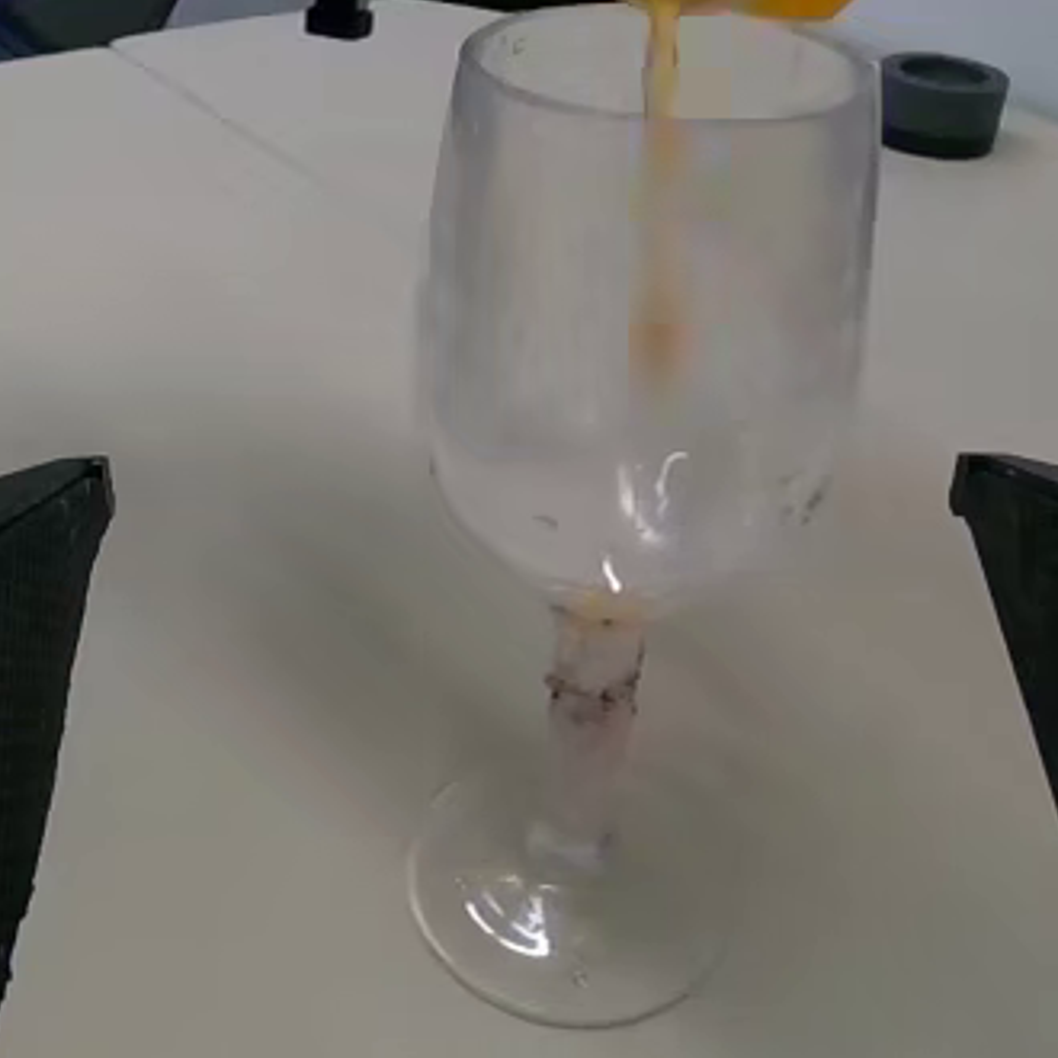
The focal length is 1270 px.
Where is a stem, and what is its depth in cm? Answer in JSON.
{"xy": [597, 662], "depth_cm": 22.9}
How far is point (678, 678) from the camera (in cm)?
31.7
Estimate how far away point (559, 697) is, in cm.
24.0
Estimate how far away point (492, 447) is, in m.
0.200
